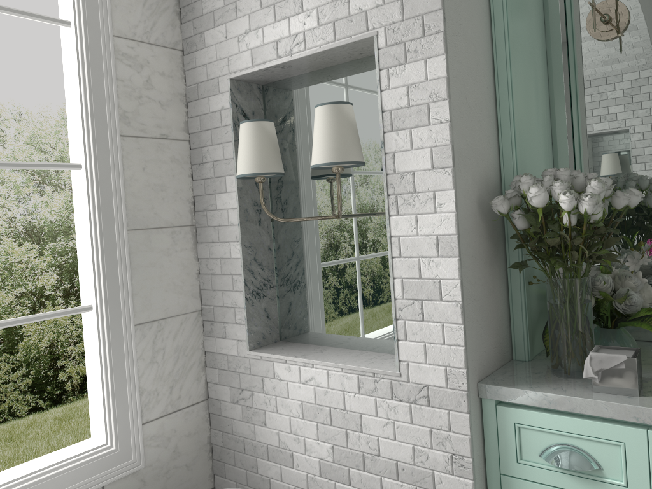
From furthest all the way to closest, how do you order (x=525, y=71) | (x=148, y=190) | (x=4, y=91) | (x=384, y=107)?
(x=4, y=91)
(x=148, y=190)
(x=525, y=71)
(x=384, y=107)

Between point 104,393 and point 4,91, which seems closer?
point 104,393

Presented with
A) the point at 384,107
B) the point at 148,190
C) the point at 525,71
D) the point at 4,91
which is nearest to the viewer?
the point at 384,107

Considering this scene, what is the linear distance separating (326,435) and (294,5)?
1545 millimetres

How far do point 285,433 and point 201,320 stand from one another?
0.60m

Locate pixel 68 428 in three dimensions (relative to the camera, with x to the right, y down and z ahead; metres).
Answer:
(-3.23, 2.60, 7.08)

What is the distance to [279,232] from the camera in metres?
2.37

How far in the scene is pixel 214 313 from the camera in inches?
93.5

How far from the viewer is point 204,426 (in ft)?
7.91

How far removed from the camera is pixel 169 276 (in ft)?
7.56

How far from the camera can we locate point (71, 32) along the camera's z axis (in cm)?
206

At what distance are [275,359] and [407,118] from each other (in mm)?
1048

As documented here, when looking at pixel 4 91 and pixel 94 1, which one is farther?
pixel 4 91

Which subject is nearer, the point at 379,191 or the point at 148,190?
the point at 379,191

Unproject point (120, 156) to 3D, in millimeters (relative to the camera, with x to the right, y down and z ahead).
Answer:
(-785, -246, 2151)

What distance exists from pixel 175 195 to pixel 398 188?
1.02 m

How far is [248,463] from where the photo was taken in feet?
7.53

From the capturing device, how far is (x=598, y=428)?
1527 millimetres

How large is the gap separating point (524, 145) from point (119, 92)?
1.52 metres

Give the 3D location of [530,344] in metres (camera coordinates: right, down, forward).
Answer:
(0.70, 0.43, 1.94)

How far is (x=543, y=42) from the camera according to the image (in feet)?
7.26

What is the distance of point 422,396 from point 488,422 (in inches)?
8.3

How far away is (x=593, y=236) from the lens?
5.51 ft
